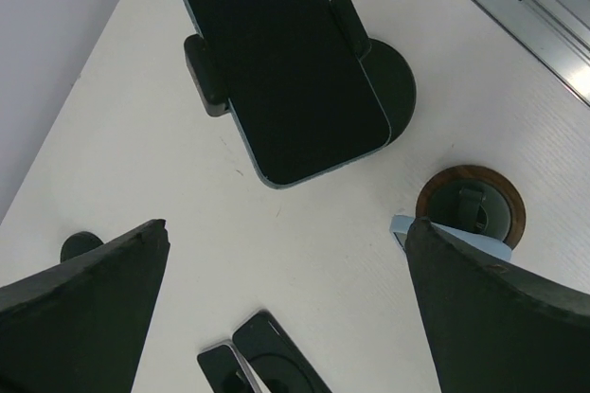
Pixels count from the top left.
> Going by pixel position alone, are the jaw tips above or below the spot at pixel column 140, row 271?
above
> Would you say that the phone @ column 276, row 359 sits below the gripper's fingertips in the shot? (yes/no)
yes
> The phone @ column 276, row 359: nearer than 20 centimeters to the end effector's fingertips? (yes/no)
no
